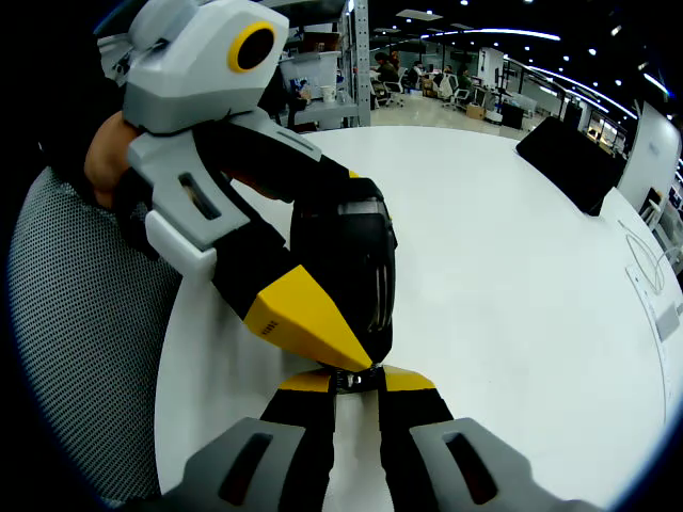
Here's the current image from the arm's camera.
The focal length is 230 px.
What's the range from the camera to the spot at (x=416, y=281)?
A. 6.3in B. 4.0in
A
Checking: how far is the spot at (x=349, y=457) from my camera right now?
A. 0.9in B. 3.5in C. 1.4in D. 2.2in
B
Given 6in, is the spot at (x=511, y=153) nearer the camera than that?
A. Yes B. No
B
Ranking the spot at (x=251, y=180) and the spot at (x=287, y=122) by distance from the camera, which comes out farther?
A. the spot at (x=287, y=122) B. the spot at (x=251, y=180)
A
i need the depth for the spot at (x=226, y=326)
A. 3.4in B. 9.2in C. 5.6in D. 2.1in
C
Compute the depth of the spot at (x=368, y=457) in camera coordinates.
A. 3.4in B. 5.1in
A
